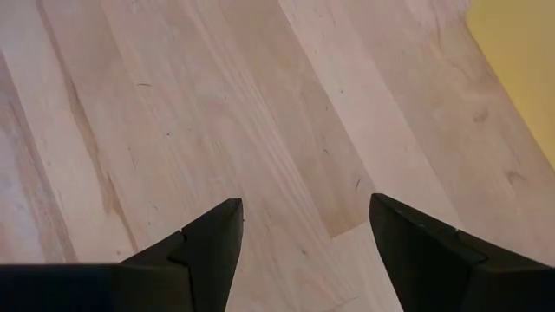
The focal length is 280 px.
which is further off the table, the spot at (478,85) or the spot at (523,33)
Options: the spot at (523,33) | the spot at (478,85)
the spot at (523,33)
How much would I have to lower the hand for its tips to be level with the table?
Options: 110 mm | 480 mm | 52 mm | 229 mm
110 mm
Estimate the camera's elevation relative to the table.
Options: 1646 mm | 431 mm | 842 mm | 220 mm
220 mm
